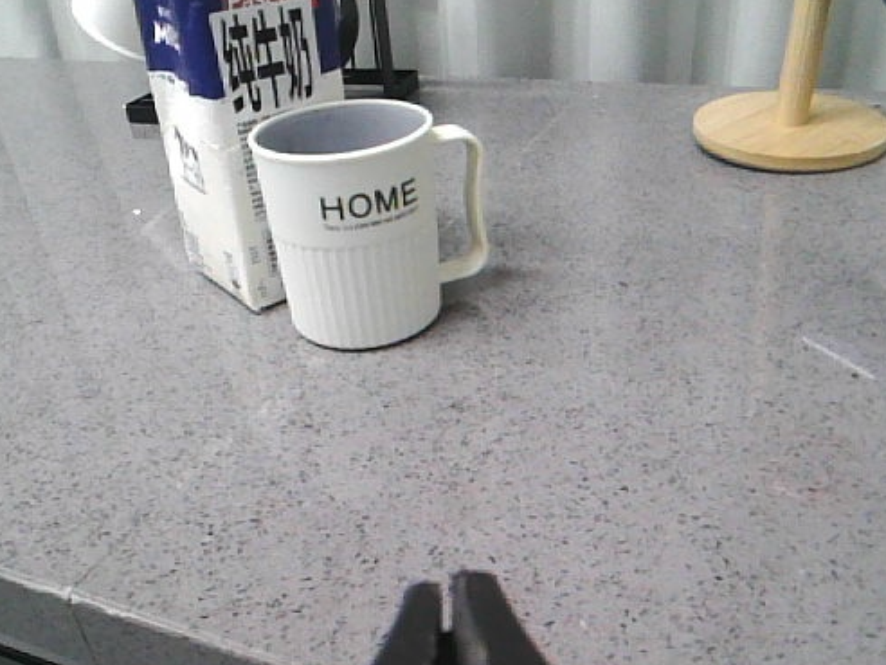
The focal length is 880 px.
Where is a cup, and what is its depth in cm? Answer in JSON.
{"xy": [346, 168], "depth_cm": 36.7}
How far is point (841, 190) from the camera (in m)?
0.537
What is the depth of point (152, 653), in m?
0.302
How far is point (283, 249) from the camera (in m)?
0.406
